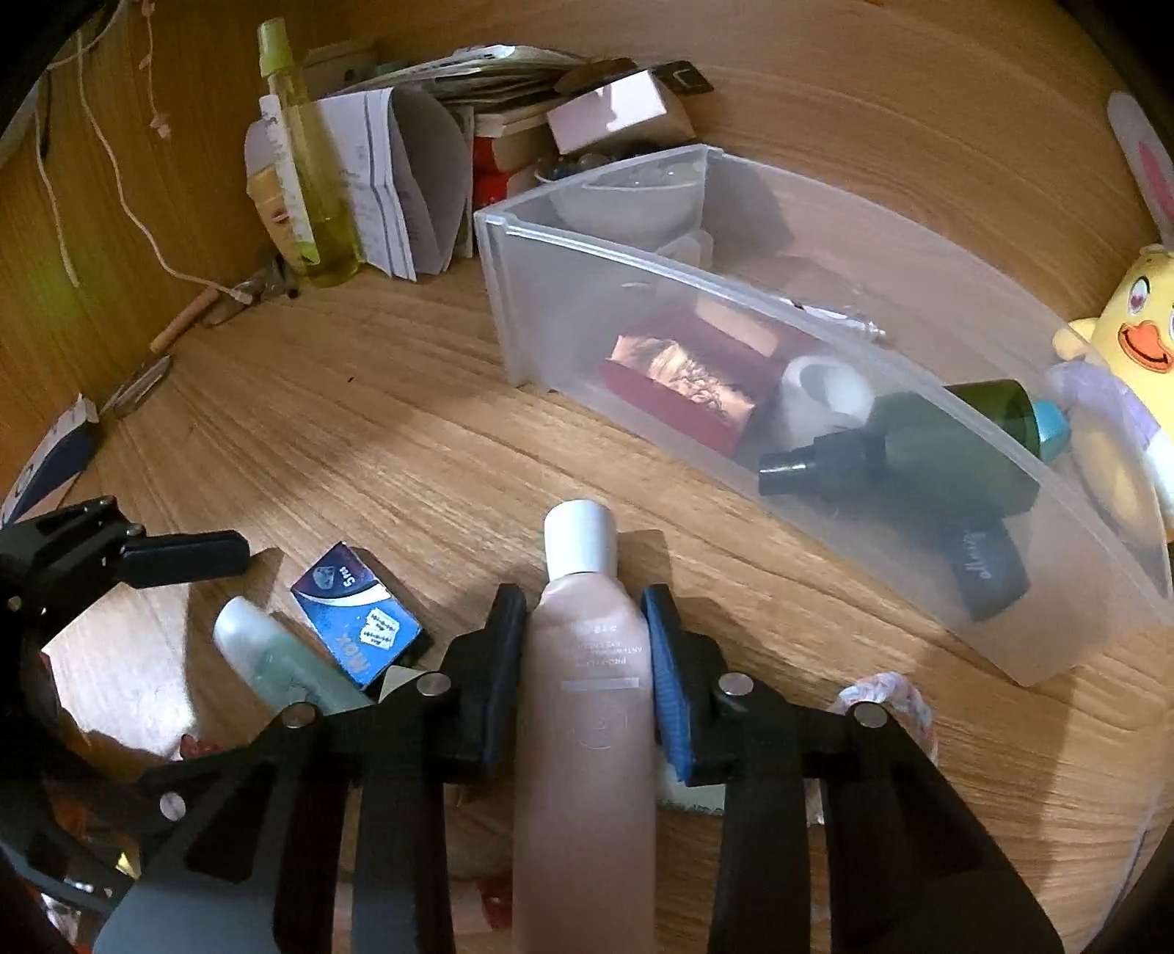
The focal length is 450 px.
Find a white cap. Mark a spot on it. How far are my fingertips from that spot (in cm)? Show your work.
Where the fingertips would meet: pixel (582, 612), depth ≈ 12.9 cm
White cap: pixel (580, 528), depth ≈ 12.5 cm
Ahead = object depth - fingertip depth = 12.5 - 12.9 = -0.4 cm
Right of the fingertips ≈ 0.0 cm
Down from the fingertips ≈ -2.5 cm
Straight-line distance = √(ahead² + right² + down²) = √((-0.4)² + 0.0² + (-2.5)²) = 2.5 cm
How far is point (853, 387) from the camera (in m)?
0.089
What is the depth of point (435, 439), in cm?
17.4
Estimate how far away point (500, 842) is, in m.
0.090
